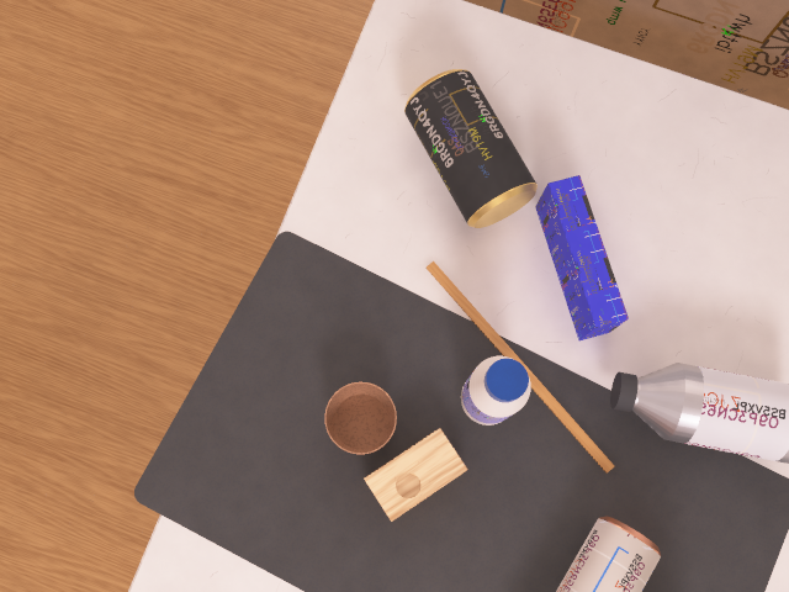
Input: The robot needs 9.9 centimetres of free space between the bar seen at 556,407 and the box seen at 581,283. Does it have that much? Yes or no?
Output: No.
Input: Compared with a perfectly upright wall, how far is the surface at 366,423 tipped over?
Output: About 90°.
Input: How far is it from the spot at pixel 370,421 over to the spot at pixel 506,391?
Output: About 14.4 centimetres.
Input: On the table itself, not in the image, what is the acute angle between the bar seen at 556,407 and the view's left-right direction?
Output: About 50°.
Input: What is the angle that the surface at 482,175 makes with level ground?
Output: About 20°.
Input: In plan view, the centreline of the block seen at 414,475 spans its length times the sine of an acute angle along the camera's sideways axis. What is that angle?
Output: About 52°.
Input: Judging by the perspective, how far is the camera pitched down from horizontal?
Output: About 76°.
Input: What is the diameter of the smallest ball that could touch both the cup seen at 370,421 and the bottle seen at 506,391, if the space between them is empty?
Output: About 5.6 centimetres.
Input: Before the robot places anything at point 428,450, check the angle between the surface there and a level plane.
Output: About 0°.
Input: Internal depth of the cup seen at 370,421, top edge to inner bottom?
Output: About 3.4 centimetres.
